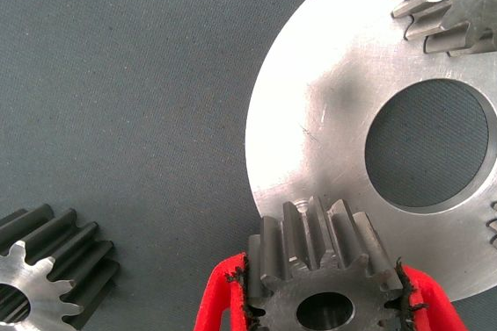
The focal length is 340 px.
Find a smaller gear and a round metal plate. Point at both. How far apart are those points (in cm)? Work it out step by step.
Smaller gear: pixel (323, 280), depth ≈ 8.3 cm
Round metal plate: pixel (340, 59), depth ≈ 11.8 cm
Gap across the image ≈ 6.8 cm
Depth gap = 11.8 - 8.3 = 3.5 cm
Distance = sqrt(gap across the image^2 + depth gap^2) = sqrt(6.8^2 + 3.5^2) = 7.6 cm
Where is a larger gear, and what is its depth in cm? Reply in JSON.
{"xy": [57, 272], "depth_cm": 11.7}
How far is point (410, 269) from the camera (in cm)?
9.0
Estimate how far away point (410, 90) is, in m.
0.128
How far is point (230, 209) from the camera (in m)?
0.140
